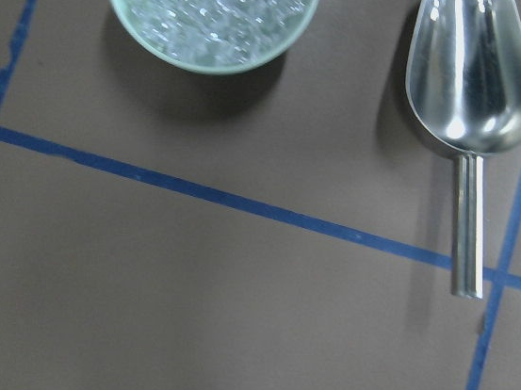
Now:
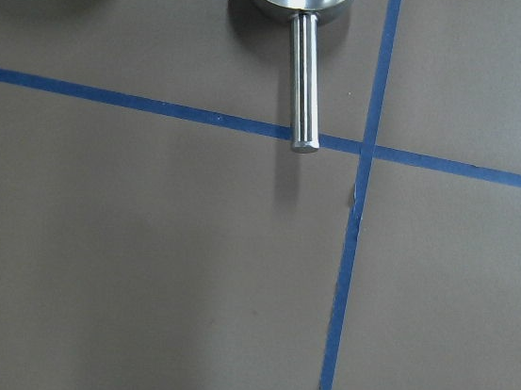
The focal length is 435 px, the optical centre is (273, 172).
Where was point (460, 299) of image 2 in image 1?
out of view
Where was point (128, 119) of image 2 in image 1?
[269, 230]
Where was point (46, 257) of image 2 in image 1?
[179, 367]
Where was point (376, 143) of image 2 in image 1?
[509, 271]
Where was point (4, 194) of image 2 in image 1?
[141, 299]
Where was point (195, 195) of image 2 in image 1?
[329, 313]
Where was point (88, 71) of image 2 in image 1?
[233, 178]
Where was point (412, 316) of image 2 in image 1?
out of view
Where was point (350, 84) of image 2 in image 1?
[488, 210]
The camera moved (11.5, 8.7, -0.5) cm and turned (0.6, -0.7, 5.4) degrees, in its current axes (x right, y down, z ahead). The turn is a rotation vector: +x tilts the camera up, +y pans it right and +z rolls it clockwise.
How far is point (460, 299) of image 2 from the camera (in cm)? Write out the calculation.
Match in image 1: out of view, so can't triangulate
Depth ≈ 33.9 cm
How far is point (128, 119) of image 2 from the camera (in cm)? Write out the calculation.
Match in image 1: (269, 230)
Lens distortion: small
Without the rotation = (269, 230) rotated by (-0.6, 0.7, -5.4) degrees = (280, 235)
Shift in x = 280 - 128 = 152 px
Pixels from centre = 280 - 273 = 7 px
Depth = (focal length * move right - pixels from centre * move ahead) / shift = (435 * 11.5 - 7 * (-0.5)) / 152 = (5002.5 - (-3.5)) / 152 = 5006 / 152 = 32.9 cm
